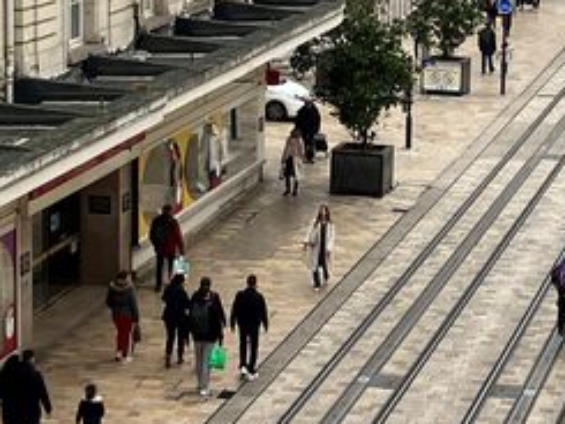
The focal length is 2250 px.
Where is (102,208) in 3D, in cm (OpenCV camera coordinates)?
(-265, -5, 3314)

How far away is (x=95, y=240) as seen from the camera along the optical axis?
110 feet

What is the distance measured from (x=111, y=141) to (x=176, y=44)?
21.0ft

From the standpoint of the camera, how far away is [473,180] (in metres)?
42.4

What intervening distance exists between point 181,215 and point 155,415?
8.96 meters

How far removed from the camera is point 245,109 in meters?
40.4

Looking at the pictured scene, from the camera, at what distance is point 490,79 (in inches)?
2187

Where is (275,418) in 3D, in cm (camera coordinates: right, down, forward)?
(-8, 249, 2722)

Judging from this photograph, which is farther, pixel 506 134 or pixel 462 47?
pixel 462 47

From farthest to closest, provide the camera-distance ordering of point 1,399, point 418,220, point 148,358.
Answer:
point 418,220
point 148,358
point 1,399

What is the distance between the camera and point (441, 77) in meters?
52.5

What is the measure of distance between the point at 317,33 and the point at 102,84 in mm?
8574

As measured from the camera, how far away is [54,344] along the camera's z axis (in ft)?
99.7

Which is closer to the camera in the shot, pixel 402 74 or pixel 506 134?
pixel 402 74

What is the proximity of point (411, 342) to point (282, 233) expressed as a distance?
276 inches

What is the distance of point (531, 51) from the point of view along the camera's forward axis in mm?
60738

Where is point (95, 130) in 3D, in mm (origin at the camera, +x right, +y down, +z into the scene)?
(-2192, -961, 26399)

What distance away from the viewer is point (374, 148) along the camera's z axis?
40.7 m

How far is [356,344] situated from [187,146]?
6835 mm

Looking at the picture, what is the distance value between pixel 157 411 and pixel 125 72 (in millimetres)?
5515

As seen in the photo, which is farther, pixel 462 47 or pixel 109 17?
pixel 462 47

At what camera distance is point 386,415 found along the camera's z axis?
27.3 metres

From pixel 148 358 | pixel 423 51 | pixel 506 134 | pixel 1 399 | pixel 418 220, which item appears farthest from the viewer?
pixel 423 51
